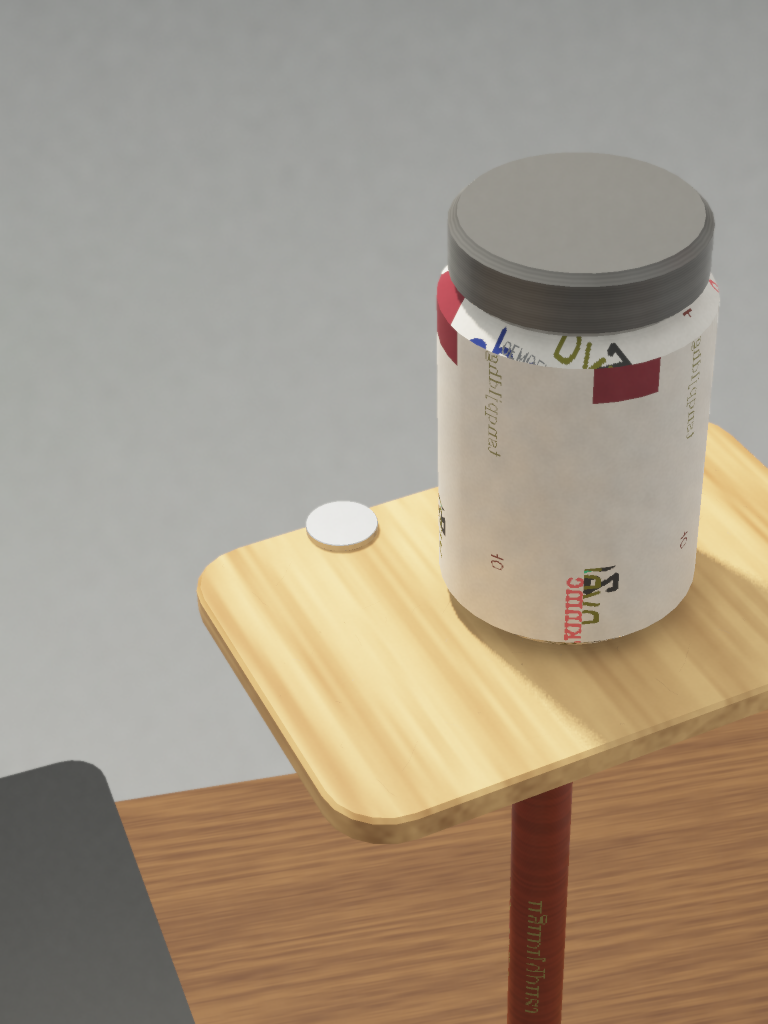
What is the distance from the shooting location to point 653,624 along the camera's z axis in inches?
18.12

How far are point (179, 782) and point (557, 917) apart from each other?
139.0cm

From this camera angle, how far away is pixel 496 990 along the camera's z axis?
0.67 metres

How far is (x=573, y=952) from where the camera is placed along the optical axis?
681mm

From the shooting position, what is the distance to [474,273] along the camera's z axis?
404 millimetres

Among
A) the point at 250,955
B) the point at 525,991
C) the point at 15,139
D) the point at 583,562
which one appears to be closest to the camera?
the point at 583,562

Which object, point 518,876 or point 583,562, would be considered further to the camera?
point 518,876

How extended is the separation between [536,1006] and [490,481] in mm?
193

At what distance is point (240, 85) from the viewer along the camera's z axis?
3111 millimetres

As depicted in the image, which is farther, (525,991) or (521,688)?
(525,991)

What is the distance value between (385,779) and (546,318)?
0.10m

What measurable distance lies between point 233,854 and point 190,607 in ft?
4.55

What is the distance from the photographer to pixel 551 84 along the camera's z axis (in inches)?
121.53

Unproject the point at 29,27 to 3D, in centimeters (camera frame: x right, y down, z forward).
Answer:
(-59.8, -81.7, 330.9)

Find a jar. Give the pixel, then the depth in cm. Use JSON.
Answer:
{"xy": [574, 394], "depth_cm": 40.5}

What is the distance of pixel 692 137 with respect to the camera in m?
2.93

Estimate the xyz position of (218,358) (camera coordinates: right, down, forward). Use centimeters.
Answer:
(-21.0, -19.4, 248.4)

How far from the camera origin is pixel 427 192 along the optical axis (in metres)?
2.82
